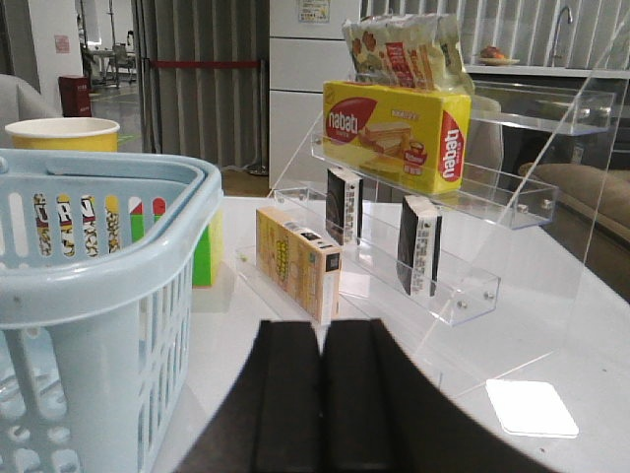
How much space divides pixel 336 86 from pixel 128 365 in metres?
0.411

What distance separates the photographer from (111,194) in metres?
0.395

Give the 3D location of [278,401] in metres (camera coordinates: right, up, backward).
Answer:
(-0.006, -0.031, -0.086)

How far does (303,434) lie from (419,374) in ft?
0.085

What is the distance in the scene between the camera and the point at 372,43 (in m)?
0.536

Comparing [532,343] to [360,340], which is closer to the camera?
[360,340]

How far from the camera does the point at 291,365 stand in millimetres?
96

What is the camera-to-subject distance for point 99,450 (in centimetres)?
25.6

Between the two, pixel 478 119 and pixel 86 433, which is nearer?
pixel 86 433

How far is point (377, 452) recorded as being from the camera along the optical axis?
0.077 meters

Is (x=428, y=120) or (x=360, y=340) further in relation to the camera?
(x=428, y=120)

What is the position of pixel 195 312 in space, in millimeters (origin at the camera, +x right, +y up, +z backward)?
(-127, -96, -531)

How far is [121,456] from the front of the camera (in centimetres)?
26.8

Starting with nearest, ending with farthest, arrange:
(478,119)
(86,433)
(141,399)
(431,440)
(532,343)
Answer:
(431,440) < (86,433) < (141,399) < (478,119) < (532,343)

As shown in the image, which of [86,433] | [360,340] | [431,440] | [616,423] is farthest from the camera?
[616,423]

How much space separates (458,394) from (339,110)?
328mm

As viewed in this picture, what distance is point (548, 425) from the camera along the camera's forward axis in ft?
1.276

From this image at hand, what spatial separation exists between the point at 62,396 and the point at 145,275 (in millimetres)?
80

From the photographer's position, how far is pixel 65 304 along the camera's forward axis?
0.640 ft

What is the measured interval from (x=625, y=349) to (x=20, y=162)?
586 millimetres

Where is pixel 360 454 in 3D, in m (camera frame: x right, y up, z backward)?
(0.008, -0.036, -0.076)

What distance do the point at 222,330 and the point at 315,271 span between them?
0.114 m

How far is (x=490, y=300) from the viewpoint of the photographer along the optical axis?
399 mm
